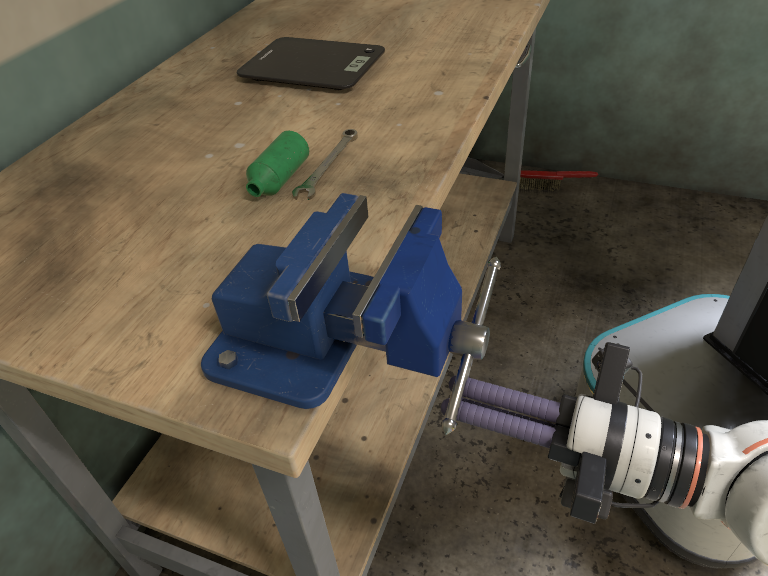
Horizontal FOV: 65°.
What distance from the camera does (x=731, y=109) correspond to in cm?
198.6

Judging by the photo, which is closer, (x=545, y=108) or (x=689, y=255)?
(x=689, y=255)

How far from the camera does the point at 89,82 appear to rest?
0.99 m

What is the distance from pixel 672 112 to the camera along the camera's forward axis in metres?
2.06

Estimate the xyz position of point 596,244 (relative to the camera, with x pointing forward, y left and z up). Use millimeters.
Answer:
(2024, -709, 145)

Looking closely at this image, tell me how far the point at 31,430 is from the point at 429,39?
3.080ft

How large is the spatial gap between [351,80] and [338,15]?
0.36 metres

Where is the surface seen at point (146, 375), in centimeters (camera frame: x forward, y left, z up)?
(57.5, 22.5, -8.3)

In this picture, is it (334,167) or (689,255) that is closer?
(334,167)

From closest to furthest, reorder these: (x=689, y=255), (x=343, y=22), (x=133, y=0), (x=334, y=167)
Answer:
(x=334, y=167) < (x=133, y=0) < (x=343, y=22) < (x=689, y=255)

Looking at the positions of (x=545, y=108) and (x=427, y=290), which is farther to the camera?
(x=545, y=108)

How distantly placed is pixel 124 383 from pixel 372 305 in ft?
0.91

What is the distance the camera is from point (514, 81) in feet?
5.51

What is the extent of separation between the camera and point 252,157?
2.812ft

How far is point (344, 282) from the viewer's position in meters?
0.56

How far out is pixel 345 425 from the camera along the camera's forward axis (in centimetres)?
127.2

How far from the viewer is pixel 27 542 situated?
3.506 feet

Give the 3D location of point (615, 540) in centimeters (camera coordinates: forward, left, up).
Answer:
(130.7, -49.9, -54.4)

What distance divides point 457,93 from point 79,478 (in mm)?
893

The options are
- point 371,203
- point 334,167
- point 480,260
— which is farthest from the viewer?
point 480,260

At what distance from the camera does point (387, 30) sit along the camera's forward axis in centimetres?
117.6

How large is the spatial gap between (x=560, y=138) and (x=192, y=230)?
1839 mm

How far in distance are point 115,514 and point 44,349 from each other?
0.66 metres
